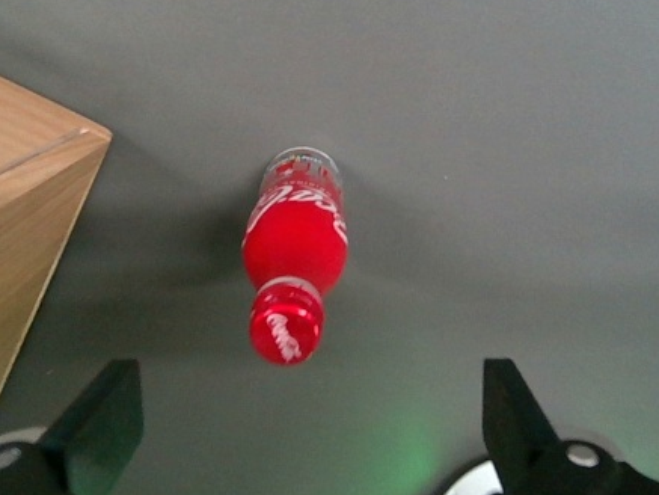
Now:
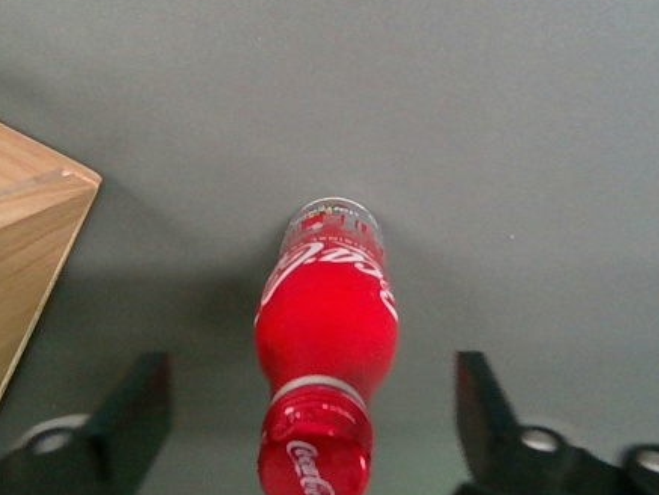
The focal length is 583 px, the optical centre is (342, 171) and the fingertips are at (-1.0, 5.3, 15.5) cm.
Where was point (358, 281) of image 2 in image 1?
[317, 215]
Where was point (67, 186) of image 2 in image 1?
[86, 142]
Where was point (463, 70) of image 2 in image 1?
[406, 44]
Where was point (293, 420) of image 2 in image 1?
[271, 303]
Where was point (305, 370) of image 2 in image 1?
[279, 274]
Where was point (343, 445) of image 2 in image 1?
[304, 317]
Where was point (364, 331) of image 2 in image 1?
[321, 249]
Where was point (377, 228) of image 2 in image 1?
[337, 171]
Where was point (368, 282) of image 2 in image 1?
[325, 216]
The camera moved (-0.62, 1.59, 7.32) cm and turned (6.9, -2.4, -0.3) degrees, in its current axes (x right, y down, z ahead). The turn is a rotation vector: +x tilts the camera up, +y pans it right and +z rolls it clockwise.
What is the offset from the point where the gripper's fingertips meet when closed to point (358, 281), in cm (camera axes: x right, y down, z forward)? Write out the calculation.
Match in image 1: (317, 215)
Lens distortion: small
Without the rotation = (317, 215) rotated by (-6.9, 2.4, 0.3) degrees = (341, 286)
Disparity in x = 341 - 358 = -17 px
Pixels from centre = 341 - 342 = -1 px
Depth = (focal length * move right - pixels from centre * move ahead) / disparity = (583 * (-0.62) - (-1) * 7.32) / (-17) = (-361.46 - (-7.32)) / (-17) = -354.14 / (-17) = 20.8 cm
Right of the camera = (x - centre x) * depth / focal length = (358 - 342) * 20.8 / 583 = 0.6 cm
Down from the camera = (y - centre y) * depth / focal length = (281 - 171) * 20.8 / 583 = 3.9 cm
From the fingertips = (right, down, depth) - fingertips = (0.6, 3.9, 20.8) - (-1.0, 5.3, 15.5) = (1.6, -1.4, 5.3) cm
Would closing now pinch that exact spot? no
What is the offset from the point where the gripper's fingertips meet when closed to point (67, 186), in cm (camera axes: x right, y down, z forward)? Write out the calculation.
Match in image 1: (86, 142)
Lens distortion: small
Without the rotation = (86, 142) rotated by (-6.9, 2.4, 0.3) degrees = (114, 211)
Disparity in x = 114 - 67 = 47 px
Pixels from centre = 114 - 342 = -228 px
Depth = (focal length * move right - pixels from centre * move ahead) / disparity = (583 * (-0.62) - (-228) * 7.32) / 47 = (-361.46 - (-1668.96)) / 47 = 1307.5 / 47 = 27.8 cm
Right of the camera = (x - centre x) * depth / focal length = (67 - 342) * 27.8 / 583 = -13.1 cm
Down from the camera = (y - centre y) * depth / focal length = (186 - 171) * 27.8 / 583 = 0.7 cm
From the fingertips = (right, down, depth) - fingertips = (-13.1, 0.7, 27.8) - (-1.0, 5.3, 15.5) = (-12.1, -4.6, 12.3) cm
Would closing now pinch that exact spot? no
